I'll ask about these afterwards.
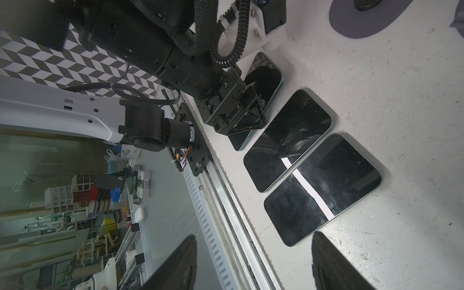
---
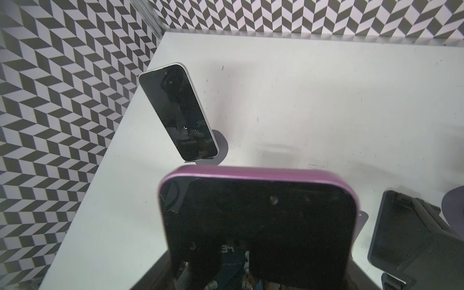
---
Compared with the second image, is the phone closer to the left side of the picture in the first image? No
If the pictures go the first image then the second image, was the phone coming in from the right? Yes
